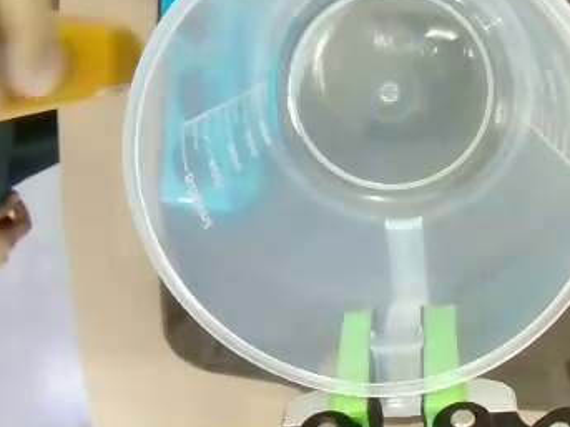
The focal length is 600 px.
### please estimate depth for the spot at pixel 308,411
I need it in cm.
About 11.4 cm

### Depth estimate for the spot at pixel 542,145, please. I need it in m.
About 0.140 m

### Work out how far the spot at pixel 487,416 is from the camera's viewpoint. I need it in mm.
About 101 mm

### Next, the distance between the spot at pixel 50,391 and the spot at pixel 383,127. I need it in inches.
About 69.7 in

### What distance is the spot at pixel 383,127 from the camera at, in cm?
About 19.3 cm

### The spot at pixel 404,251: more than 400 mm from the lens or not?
No

